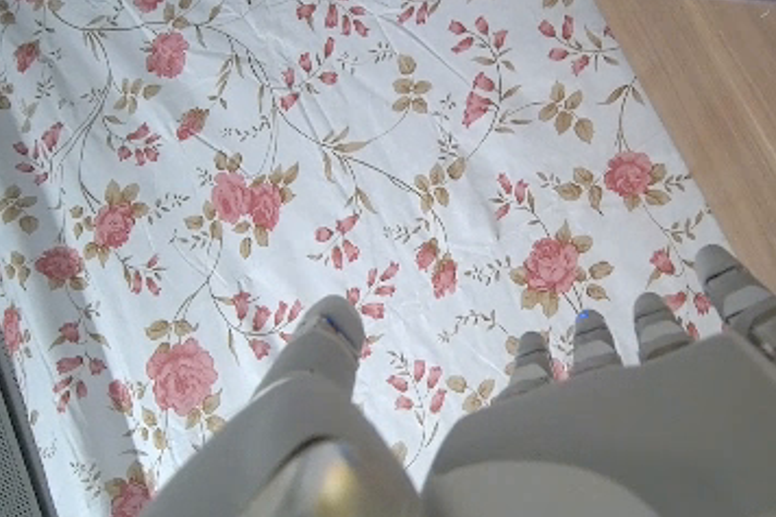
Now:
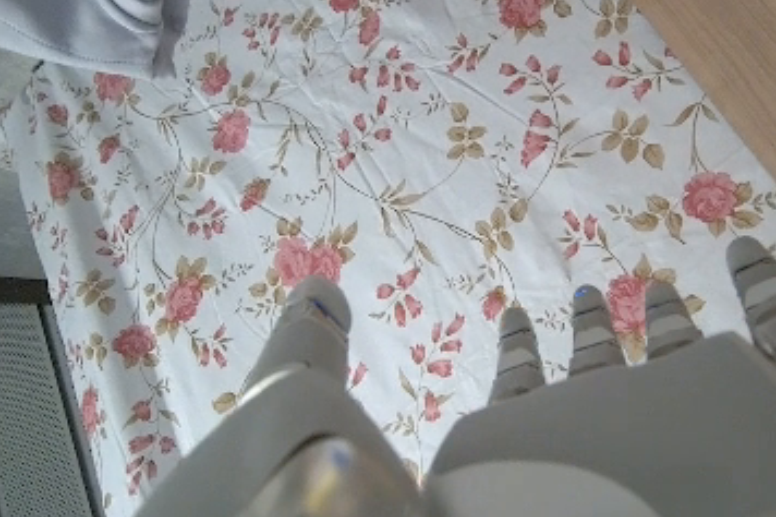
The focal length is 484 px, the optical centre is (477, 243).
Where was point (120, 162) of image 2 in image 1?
[41, 73]
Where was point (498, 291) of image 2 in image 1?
[431, 243]
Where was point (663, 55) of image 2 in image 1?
[603, 34]
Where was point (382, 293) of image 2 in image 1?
[321, 236]
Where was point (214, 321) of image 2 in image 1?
[147, 250]
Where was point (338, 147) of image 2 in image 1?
[282, 85]
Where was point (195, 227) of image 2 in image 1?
[126, 152]
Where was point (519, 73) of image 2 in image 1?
[468, 32]
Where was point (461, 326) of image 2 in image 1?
[395, 273]
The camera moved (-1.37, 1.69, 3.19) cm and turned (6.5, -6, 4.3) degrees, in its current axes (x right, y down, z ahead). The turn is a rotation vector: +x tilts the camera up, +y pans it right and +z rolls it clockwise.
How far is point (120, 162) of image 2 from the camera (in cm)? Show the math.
Same point in image 1: (41, 73)
Lens distortion: small, but non-square pixels can throw off triangulation
Depth by eye: about 71.2 cm
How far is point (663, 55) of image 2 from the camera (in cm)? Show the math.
Same point in image 1: (603, 34)
Lens distortion: small, but non-square pixels can throw off triangulation
Depth by eye: about 49.9 cm
